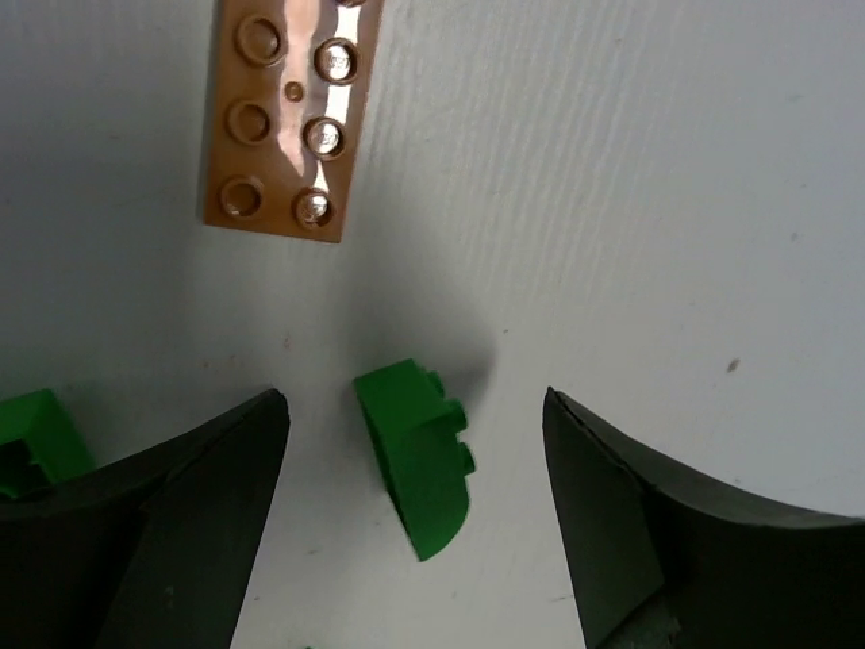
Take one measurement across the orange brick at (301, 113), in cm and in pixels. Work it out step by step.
Physical size ~ 3.3 cm
Edges: (209, 100), (362, 122)
Apparent size = sqrt((362 - 209)**2 + (122 - 100)**2) = 155 px
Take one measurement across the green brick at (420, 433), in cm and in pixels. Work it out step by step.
Physical size ~ 5.1 cm
Edges: (396, 364), (455, 534)
Apparent size = sqrt((455 - 396)**2 + (534 - 364)**2) = 180 px
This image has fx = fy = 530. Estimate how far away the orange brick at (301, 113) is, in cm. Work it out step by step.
Depth = focal length * physical size / apparent size = 530 * 3.3 / 155 = 11.3 cm
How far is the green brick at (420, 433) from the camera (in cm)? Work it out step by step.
Depth = focal length * physical size / apparent size = 530 * 5.1 / 180 = 15.0 cm
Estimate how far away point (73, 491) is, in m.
0.075
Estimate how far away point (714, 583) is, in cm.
5.9
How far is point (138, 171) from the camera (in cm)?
11.6
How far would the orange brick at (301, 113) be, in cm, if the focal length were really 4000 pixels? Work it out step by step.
Depth = focal length * physical size / apparent size = 4000 * 3.3 / 155 = 85.2 cm
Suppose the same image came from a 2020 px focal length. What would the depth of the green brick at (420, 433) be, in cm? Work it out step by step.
Depth = focal length * physical size / apparent size = 2020 * 5.1 / 180 = 57.2 cm
